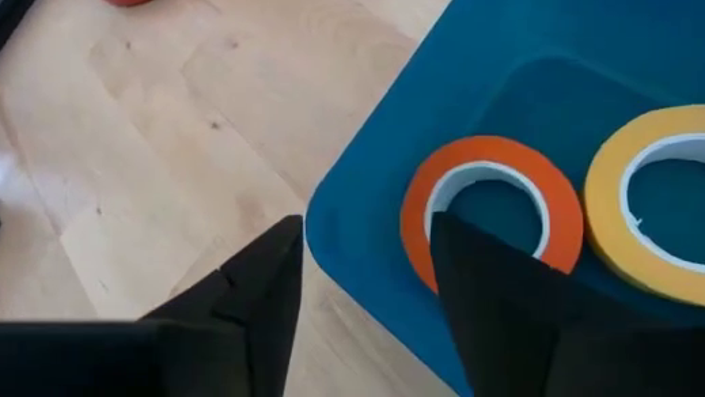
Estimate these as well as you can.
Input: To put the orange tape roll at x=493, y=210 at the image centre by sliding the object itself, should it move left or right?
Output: Left
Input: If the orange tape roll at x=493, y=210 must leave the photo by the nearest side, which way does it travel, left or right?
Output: Right
